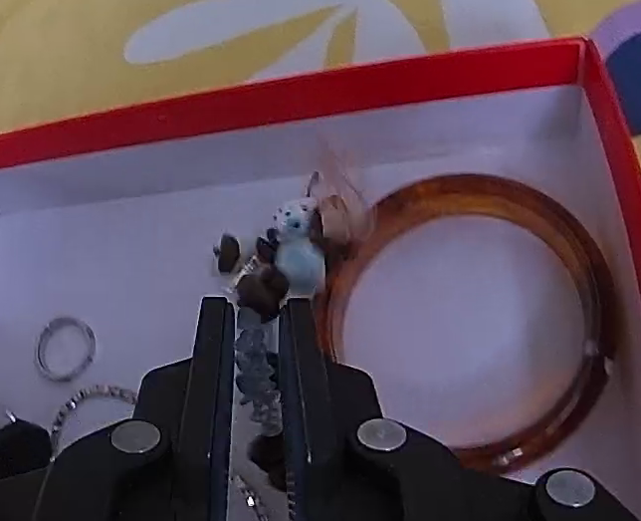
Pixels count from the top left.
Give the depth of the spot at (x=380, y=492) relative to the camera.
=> 3.1 in
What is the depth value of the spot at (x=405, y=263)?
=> 6.2 in
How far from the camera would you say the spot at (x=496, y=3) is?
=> 7.1 in
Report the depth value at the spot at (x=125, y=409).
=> 6.4 in
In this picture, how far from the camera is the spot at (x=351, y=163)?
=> 6.7 in
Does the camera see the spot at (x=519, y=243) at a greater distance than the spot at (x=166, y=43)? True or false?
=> false
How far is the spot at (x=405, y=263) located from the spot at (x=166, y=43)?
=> 5.0 in
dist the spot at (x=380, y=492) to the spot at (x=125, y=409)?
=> 4.1 in
